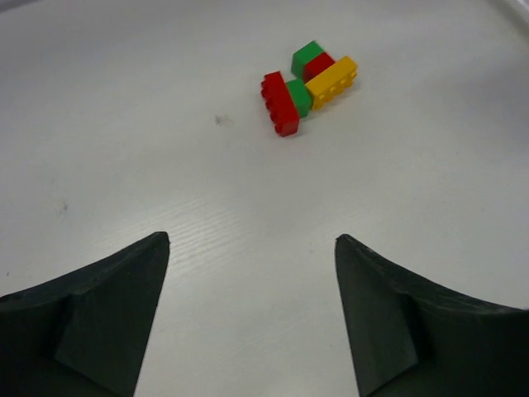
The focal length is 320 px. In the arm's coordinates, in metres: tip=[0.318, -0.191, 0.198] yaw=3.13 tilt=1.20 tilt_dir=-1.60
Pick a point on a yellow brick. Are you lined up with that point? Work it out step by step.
Yellow brick: pixel (329, 83)
Spot straight below the gripper: (248, 276)
Gap right in the image ≈ 0.084 m
Gap up in the image ≈ 0.202 m
Image right, in the arm's axes = (cos(yaw), sin(yaw)) = (cos(3.13), sin(3.13)) = (-1.000, 0.012)
Image up, in the arm's axes = (-sin(yaw), cos(yaw)) = (-0.012, -1.000)
Move = gap right · image right + gap up · image up = 0.084 · (-1.000, 0.012) + 0.202 · (-0.012, -1.000) = (-0.086, -0.201) m
Goal = tip + move = (0.318, -0.191) + (-0.086, -0.201) = (0.232, -0.392) m
Distance to move = √((-0.086)² + (-0.201)²) = 0.219 m
Lined up (within 0.02 m)? 0.219 ≥ 0.02, so no
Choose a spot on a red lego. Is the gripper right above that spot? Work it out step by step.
Red lego: pixel (279, 105)
Spot straight below the gripper: (248, 276)
Gap right in the image ≈ 0.030 m
Gap up in the image ≈ 0.173 m
Image right, in the arm's axes = (cos(yaw), sin(yaw)) = (cos(3.13), sin(3.13)) = (-1.000, 0.012)
Image up, in the arm's axes = (-sin(yaw), cos(yaw)) = (-0.012, -1.000)
Move = gap right · image right + gap up · image up = 0.030 · (-1.000, 0.012) + 0.173 · (-0.012, -1.000) = (-0.032, -0.173) m
Goal = tip + move = (0.318, -0.191) + (-0.032, -0.173) = (0.286, -0.364) m
Distance to move = √((-0.032)² + (-0.173)²) = 0.176 m
Lined up (within 0.02 m)? 0.176 ≥ 0.02, so no
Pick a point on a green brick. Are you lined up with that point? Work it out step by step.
Green brick: pixel (303, 55)
Spot straight below the gripper: (248, 276)
Gap right in the image ≈ 0.057 m
Gap up in the image ≈ 0.238 m
Image right, in the arm's axes = (cos(yaw), sin(yaw)) = (cos(3.13), sin(3.13)) = (-1.000, 0.012)
Image up, in the arm's axes = (-sin(yaw), cos(yaw)) = (-0.012, -1.000)
Move = gap right · image right + gap up · image up = 0.057 · (-1.000, 0.012) + 0.238 · (-0.012, -1.000) = (-0.060, -0.237) m
Goal = tip + move = (0.318, -0.191) + (-0.060, -0.237) = (0.258, -0.428) m
Distance to move = √((-0.060)² + (-0.237)²) = 0.244 m
Lined up (within 0.02 m)? 0.244 ≥ 0.02, so no
